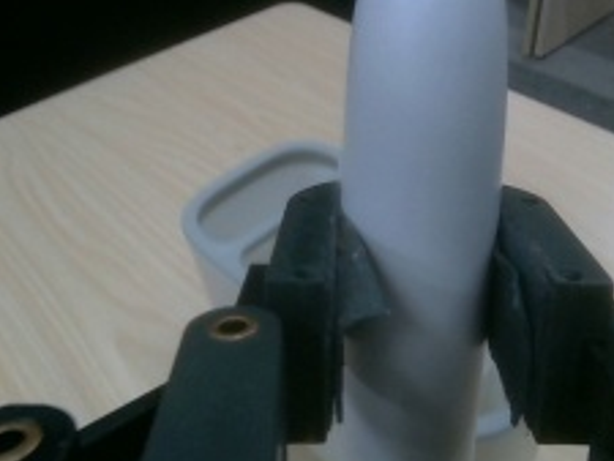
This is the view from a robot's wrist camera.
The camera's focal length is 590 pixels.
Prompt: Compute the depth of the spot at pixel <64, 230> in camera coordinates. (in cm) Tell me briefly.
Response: 40.7 cm from the camera.

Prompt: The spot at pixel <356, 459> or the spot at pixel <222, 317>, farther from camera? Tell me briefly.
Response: the spot at pixel <356, 459>

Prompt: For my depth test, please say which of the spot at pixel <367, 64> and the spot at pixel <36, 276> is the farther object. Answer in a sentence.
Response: The spot at pixel <36, 276> is farther.

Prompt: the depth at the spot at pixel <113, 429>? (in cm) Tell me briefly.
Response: 6.8 cm from the camera.

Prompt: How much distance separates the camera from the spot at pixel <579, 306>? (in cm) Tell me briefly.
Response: Maybe 7.3 cm.

